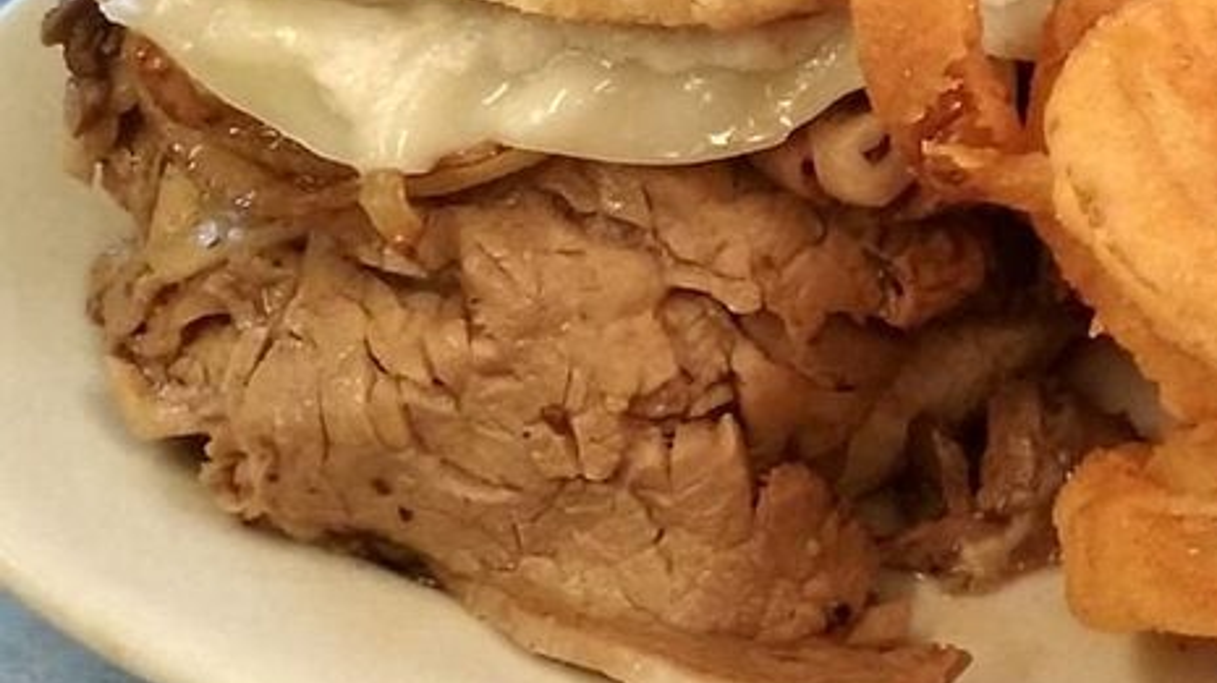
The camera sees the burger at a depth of 36 cm.
